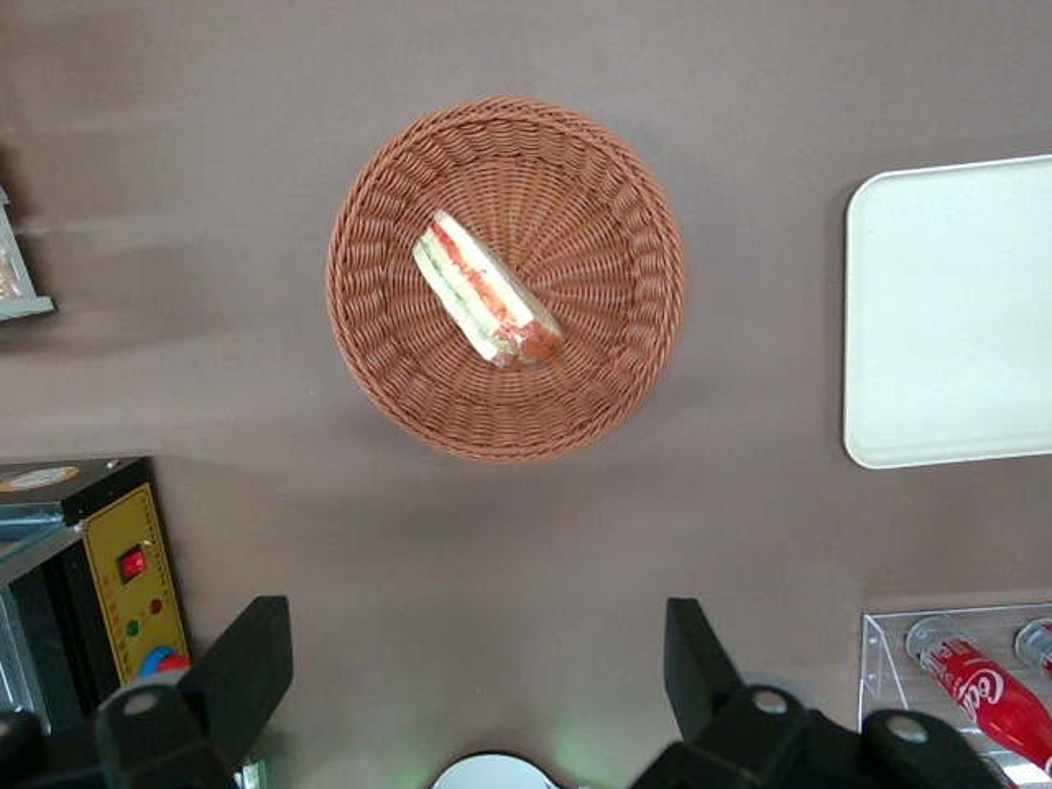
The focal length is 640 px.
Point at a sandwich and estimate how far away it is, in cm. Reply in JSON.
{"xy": [485, 296], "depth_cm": 47.0}
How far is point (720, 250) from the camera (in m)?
0.561
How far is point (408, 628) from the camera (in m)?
0.660
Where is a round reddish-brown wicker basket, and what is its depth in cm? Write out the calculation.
Position in the image: (380, 378)
Edge pixels: (378, 152), (633, 408)
Size in pixels = sqrt((633 - 378)^2 + (408 - 152)^2) = 361 px
Physical size: about 29.0 cm
Distance = focal length * physical size / size in pixels = 640 * 29.0 / 361 = 51.4 cm
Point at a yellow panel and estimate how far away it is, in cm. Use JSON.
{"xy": [133, 576], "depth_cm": 58.3}
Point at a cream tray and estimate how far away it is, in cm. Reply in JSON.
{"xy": [954, 314], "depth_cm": 56.6}
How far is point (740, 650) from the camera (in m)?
0.655
